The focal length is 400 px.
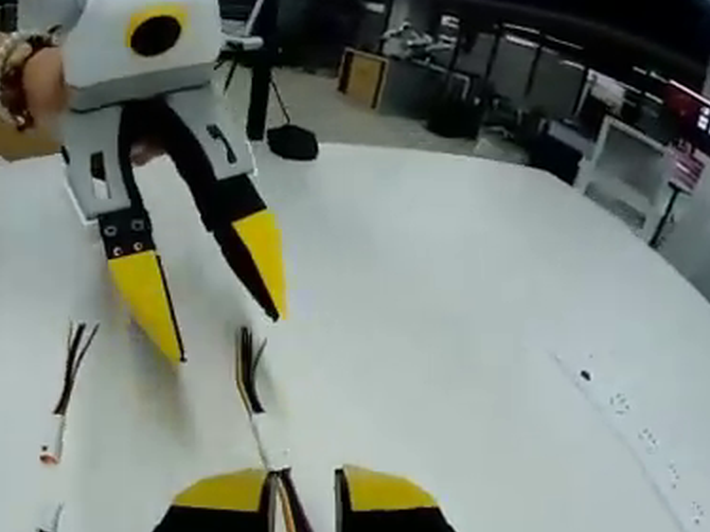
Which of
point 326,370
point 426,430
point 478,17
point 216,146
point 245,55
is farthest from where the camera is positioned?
point 478,17

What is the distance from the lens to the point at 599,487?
201 millimetres

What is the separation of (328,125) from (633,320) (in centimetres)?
356.0

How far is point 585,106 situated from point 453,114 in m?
1.712

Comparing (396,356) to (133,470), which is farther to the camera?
(396,356)

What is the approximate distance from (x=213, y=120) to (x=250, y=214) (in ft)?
0.185

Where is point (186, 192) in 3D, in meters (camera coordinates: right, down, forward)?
(-0.174, -0.080, 0.389)

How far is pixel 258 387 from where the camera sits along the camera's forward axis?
21.4 cm

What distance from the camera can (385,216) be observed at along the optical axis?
43.8cm

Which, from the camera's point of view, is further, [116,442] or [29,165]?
[29,165]

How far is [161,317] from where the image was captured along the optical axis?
145 mm

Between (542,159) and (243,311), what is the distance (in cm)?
418.4

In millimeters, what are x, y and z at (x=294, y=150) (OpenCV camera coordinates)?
(-79, -158, 524)

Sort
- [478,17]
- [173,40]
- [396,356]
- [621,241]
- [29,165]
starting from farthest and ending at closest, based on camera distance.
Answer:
1. [478,17]
2. [621,241]
3. [29,165]
4. [396,356]
5. [173,40]

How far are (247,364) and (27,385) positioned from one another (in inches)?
5.35

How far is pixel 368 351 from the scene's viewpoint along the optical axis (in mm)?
260

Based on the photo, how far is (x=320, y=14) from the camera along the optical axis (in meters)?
4.692

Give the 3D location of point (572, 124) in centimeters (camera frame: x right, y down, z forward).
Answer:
(234.5, -151.4, 360.5)

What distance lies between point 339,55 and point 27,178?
17.839ft

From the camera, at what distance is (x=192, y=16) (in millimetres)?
137

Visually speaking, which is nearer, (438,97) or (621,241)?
(621,241)

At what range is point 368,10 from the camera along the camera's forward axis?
4728 mm

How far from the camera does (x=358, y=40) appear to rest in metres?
4.925
